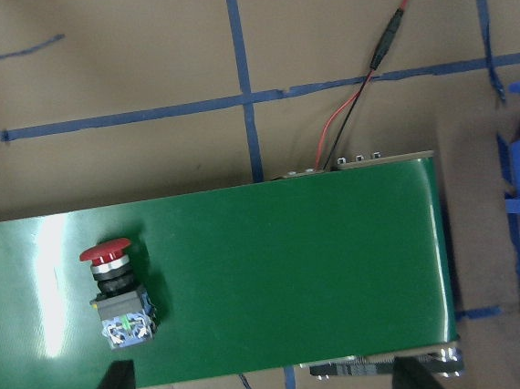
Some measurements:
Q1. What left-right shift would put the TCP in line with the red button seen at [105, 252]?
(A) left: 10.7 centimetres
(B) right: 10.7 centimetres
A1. A

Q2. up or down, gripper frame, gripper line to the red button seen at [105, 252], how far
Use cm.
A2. up: 1.1 centimetres

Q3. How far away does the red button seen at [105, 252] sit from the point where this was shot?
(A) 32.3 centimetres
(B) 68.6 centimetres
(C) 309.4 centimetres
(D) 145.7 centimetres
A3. A

